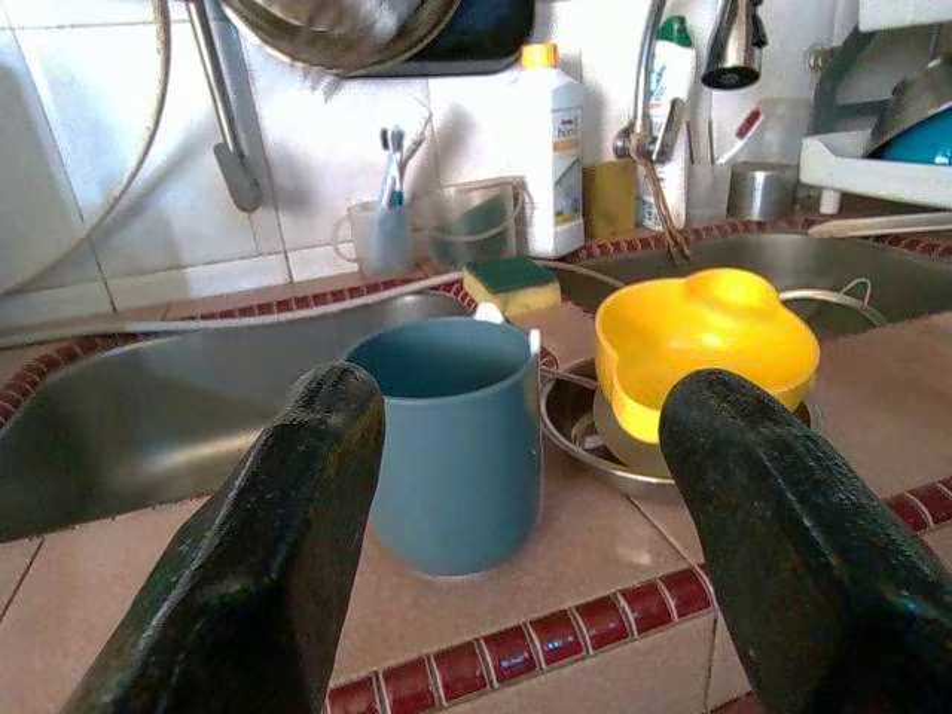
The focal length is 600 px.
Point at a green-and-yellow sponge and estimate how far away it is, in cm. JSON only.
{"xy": [516, 286], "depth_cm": 55.1}
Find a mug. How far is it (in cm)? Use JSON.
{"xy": [457, 499], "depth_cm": 23.5}
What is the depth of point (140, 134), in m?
0.60
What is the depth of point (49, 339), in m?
0.58
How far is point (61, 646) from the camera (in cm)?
24.4
